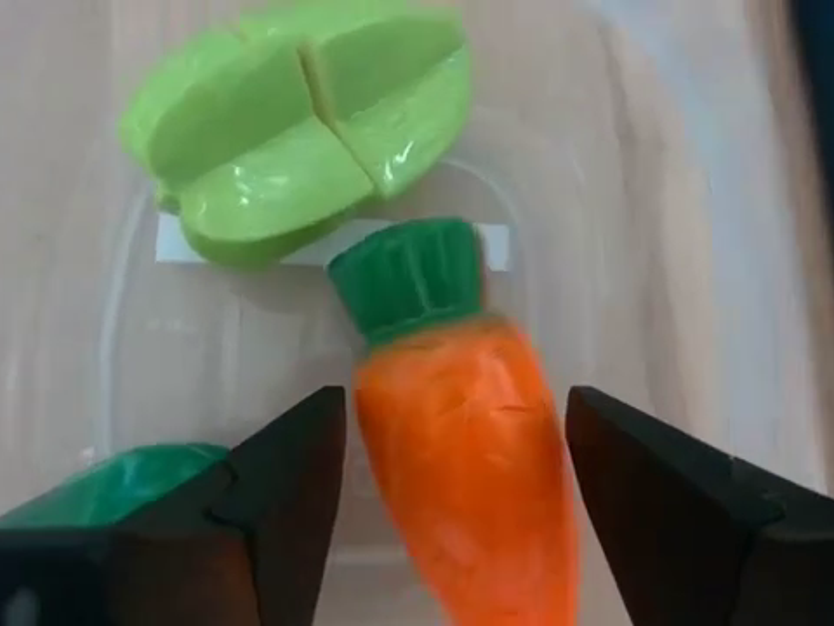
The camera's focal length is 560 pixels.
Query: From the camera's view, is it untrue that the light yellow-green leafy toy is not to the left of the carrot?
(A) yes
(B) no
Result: A
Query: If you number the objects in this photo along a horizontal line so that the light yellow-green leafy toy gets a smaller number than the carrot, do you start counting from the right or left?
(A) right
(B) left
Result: B
